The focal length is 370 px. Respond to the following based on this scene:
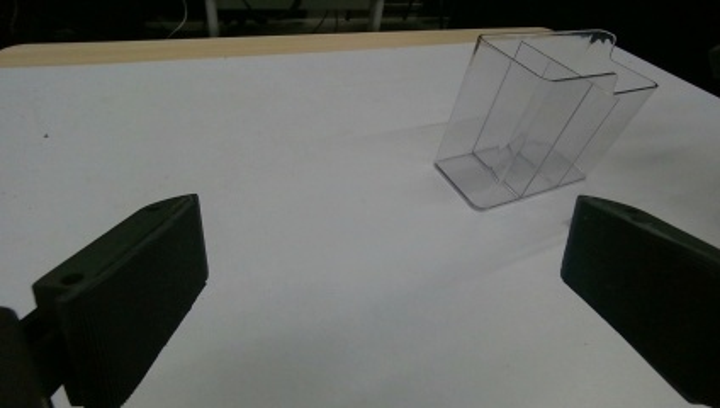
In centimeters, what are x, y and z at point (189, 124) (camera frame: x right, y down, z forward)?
(-13.4, -6.2, 28.8)

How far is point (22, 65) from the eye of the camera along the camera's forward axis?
1.100 feet

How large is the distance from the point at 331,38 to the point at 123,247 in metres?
0.492

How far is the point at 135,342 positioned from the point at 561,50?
0.317 meters

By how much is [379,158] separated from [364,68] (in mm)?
156

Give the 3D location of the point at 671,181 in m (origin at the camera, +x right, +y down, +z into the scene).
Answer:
(0.283, -0.021, 0.332)

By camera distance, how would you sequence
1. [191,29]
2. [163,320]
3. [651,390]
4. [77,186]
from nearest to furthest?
[163,320], [651,390], [77,186], [191,29]

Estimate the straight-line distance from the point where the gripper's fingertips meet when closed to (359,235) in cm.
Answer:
12.4

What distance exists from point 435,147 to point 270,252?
17.2 cm

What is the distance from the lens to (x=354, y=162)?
28.5 centimetres

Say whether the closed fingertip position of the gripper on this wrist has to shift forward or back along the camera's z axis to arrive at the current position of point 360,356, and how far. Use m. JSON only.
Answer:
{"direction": "forward", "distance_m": 0.068}

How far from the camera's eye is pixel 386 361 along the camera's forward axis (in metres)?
0.180

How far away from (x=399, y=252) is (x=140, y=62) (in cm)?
30.7

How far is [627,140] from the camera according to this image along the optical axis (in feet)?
1.224

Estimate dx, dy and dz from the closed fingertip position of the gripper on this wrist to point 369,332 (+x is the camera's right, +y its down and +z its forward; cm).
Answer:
(-0.5, 6.4, 7.7)

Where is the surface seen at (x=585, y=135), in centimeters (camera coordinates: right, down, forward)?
(15.7, -4.8, 25.6)

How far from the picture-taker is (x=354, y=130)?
0.316m

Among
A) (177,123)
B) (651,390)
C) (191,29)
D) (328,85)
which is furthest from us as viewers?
(191,29)

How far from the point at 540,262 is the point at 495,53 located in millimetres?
135

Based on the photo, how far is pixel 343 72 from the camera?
0.389m

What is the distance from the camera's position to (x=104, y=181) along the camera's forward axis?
236 millimetres

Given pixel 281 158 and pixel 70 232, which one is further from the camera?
pixel 281 158

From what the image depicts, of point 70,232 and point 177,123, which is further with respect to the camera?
point 177,123

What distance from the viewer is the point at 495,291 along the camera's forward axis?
21.8cm

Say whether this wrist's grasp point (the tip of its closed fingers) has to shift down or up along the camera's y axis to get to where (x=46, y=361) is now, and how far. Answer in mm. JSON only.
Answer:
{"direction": "down", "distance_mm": 20}

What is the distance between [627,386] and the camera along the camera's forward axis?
188 millimetres

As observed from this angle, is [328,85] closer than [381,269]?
No
